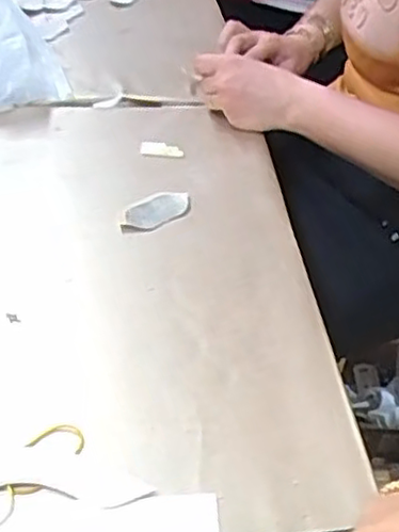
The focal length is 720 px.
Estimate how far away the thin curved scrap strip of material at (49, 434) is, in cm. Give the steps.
Endpoints: (28, 441), (83, 449)
True span ≈ 3.4 cm
Span in the image = √((83 - 28)² + (449 - 441)²) = 56 px
Distance from the camera = focal length × true span / span in the image = 720 × 3.4 / 56 = 43.7 cm
